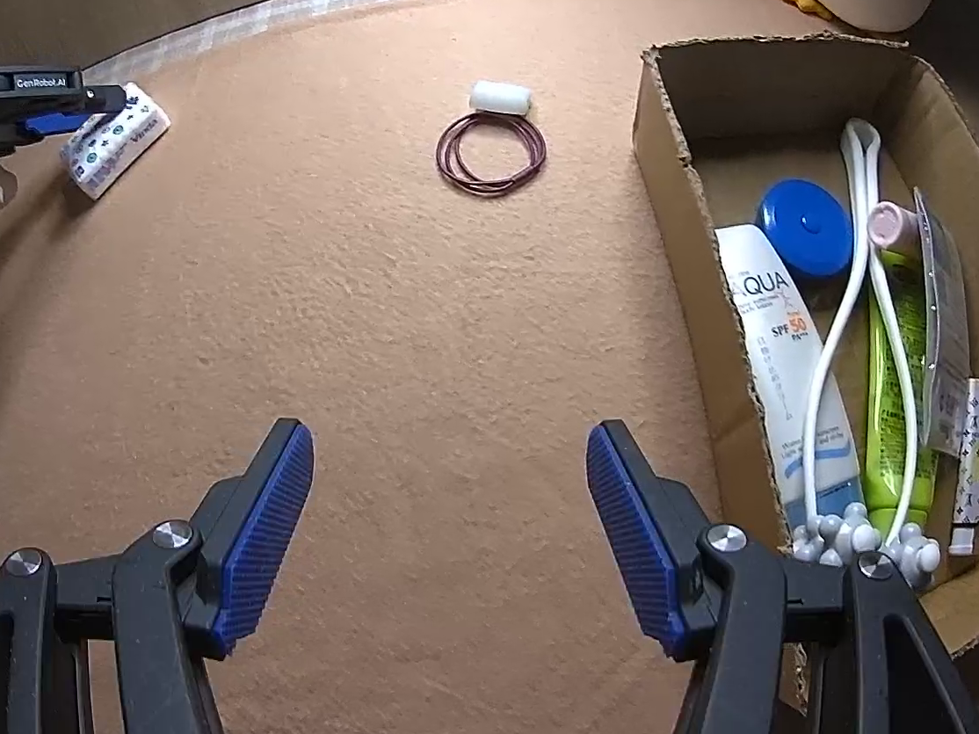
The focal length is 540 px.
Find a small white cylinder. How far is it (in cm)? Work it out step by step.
Position in the image: (503, 96)
Edge pixels: (469, 95), (531, 101)
Size in the image = √((531 - 469)² + (101 - 95)²) = 62 px
Actual size ≈ 3.3 cm
Distance = focal length × actual size / size in the image = 540 × 3.3 / 62 = 28.7 cm
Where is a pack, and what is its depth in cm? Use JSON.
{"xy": [115, 144], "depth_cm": 29.7}
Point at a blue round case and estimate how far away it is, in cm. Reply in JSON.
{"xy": [801, 229], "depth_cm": 20.0}
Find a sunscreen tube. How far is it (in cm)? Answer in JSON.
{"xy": [794, 374], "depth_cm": 16.5}
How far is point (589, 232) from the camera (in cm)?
24.2
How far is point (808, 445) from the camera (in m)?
0.146
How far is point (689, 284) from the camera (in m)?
0.200
